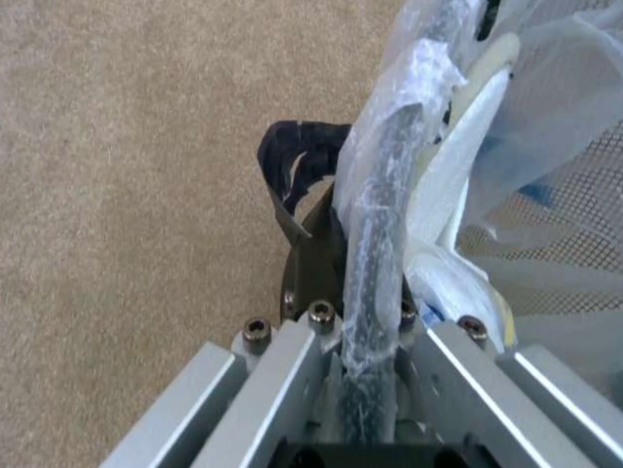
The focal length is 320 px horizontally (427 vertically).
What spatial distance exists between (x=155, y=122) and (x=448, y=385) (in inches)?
16.72

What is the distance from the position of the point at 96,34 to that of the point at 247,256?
314 mm

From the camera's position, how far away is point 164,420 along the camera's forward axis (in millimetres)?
66

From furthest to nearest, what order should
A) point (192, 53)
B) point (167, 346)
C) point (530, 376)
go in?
point (192, 53)
point (167, 346)
point (530, 376)

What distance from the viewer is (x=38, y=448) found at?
0.962 feet

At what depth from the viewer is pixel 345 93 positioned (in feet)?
1.580

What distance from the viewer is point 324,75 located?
0.484 m

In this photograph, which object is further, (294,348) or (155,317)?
(155,317)

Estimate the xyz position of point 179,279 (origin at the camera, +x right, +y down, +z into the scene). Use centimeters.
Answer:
(-14.9, 3.8, 36.0)

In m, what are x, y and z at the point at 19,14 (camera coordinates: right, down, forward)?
(-0.387, -0.218, 0.421)

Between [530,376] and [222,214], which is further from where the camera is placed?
[222,214]

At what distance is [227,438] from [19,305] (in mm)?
384

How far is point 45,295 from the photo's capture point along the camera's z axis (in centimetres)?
32.9

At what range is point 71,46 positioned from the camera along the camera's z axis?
1.377 ft

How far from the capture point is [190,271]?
1.197ft

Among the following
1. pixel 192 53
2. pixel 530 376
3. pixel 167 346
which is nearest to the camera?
pixel 530 376

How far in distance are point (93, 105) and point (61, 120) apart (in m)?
0.038

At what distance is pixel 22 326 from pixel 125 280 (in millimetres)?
97

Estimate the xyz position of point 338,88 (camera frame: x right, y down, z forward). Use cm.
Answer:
(4.1, -16.3, 48.2)

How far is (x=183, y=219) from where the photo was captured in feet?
1.247

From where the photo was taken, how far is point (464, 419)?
7.5 cm

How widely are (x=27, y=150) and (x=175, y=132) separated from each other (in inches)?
6.43

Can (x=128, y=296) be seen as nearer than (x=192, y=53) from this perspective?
Yes
